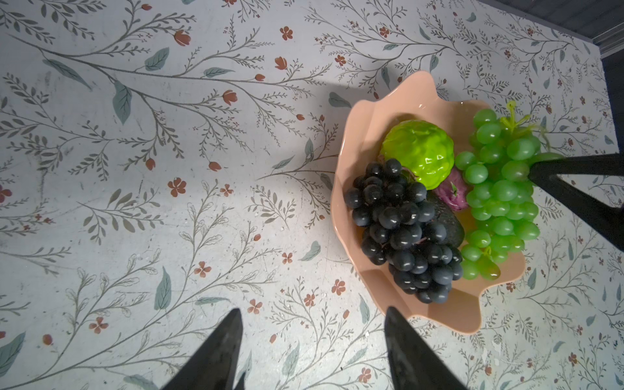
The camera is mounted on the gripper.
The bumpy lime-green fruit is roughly 7.2 centimetres across.
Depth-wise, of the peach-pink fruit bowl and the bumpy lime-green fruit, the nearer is the bumpy lime-green fruit.
